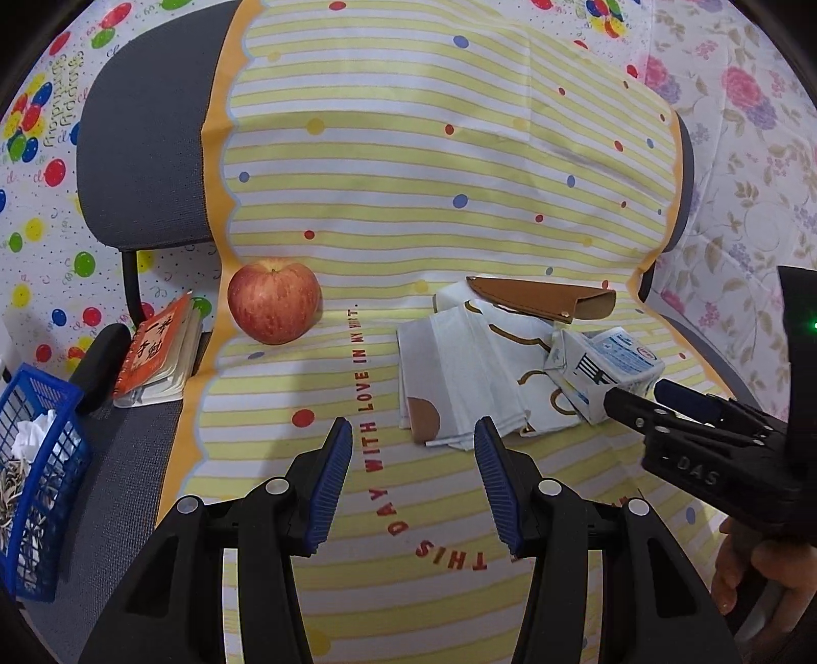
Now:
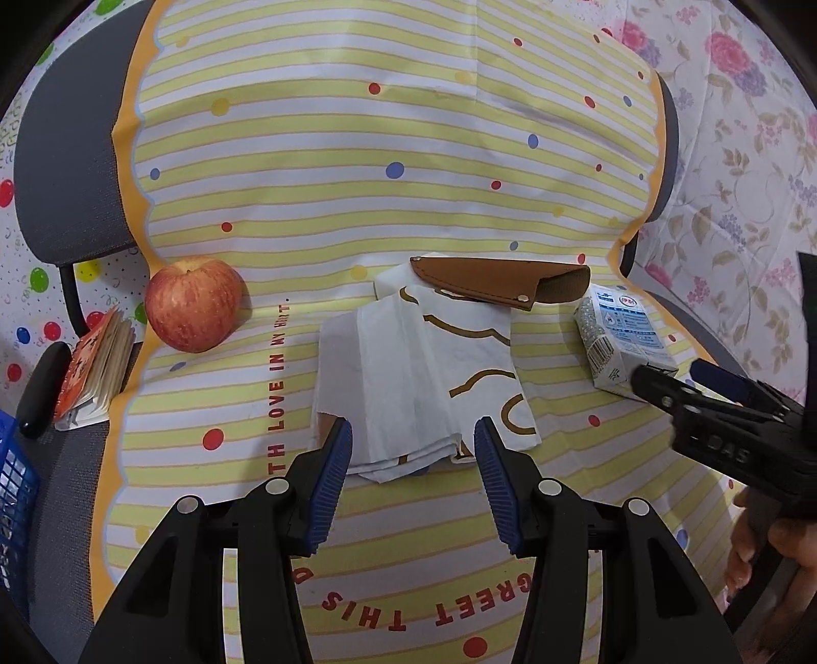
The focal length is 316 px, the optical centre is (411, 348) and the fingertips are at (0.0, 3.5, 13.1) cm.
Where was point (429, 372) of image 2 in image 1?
[500, 366]
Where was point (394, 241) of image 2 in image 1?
[452, 261]
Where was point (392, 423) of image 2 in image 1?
[474, 404]
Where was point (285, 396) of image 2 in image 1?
[371, 383]
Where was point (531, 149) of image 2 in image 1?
[569, 188]
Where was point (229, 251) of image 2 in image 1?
[308, 256]
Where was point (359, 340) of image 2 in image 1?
[435, 341]
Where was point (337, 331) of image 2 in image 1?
[415, 333]
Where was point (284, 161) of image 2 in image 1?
[368, 183]
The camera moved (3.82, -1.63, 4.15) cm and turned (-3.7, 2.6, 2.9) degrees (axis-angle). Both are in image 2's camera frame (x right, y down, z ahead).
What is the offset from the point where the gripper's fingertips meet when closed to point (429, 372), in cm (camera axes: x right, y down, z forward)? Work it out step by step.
In image 1: (500, 366)
Lens distortion: small
Without the rotation = (500, 366) rotated by (3.7, -2.6, -2.9) degrees = (485, 341)
Disparity in x = 485 - 429 = 56 px
Pixels from centre = 485 - 411 = 74 px
Depth = (focal length * move right - pixels from centre * move ahead) / disparity = (316 * 3.82 - 74 * 4.15) / 56 = (1207.12 - 307.1) / 56 = 900.02 / 56 = 16.1 cm
Right of the camera = (x - centre x) * depth / focal length = (429 - 411) * 16.1 / 316 = 0.9 cm
Down from the camera = (y - centre y) * depth / focal length = (372 - 348) * 16.1 / 316 = 1.2 cm
From the fingertips = (right, down, depth) - fingertips = (0.9, 1.2, 16.1) - (0.0, 3.5, 13.1) = (0.9, -2.3, 3.0) cm
If I closed now, would that point be between the fingertips? no
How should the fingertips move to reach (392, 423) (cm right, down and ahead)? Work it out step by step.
In image 1: (474, 404)
Lens distortion: small
Without the rotation = (474, 404) rotated by (3.7, -2.6, -2.9) degrees = (461, 380)
Disparity in x = 461 - 392 = 69 px
Pixels from centre = 461 - 411 = 50 px
Depth = (focal length * move right - pixels from centre * move ahead) / disparity = (316 * 3.82 - 50 * 4.15) / 69 = (1207.12 - 207.5) / 69 = 999.62 / 69 = 14.5 cm
Right of the camera = (x - centre x) * depth / focal length = (392 - 411) * 14.5 / 316 = -0.9 cm
Down from the camera = (y - centre y) * depth / focal length = (423 - 348) * 14.5 / 316 = 3.4 cm
From the fingertips = (right, down, depth) - fingertips = (-0.9, 3.4, 14.5) - (0.0, 3.5, 13.1) = (-0.9, -0.1, 1.4) cm
If I closed now, would that point be between the fingertips? maybe
